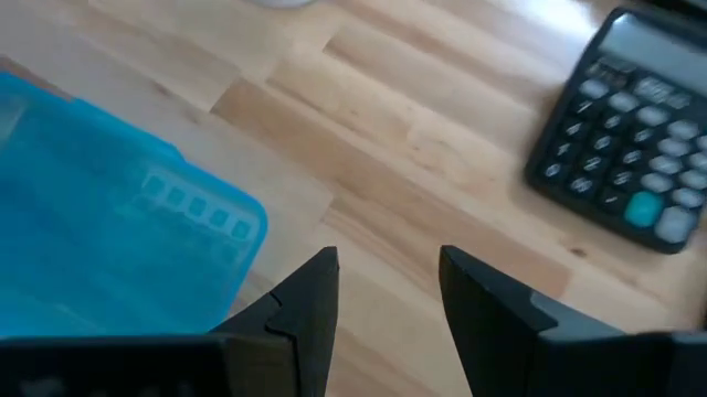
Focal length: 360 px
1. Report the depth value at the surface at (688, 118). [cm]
That's 25.2 cm.
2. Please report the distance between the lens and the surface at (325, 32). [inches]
Depth: 11.6 in.
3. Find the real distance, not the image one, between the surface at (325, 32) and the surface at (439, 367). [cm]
It's about 26.6 cm.
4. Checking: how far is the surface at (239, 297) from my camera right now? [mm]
Maybe 237 mm.
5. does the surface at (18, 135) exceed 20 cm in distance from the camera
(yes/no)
yes
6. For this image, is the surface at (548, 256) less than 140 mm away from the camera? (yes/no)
no
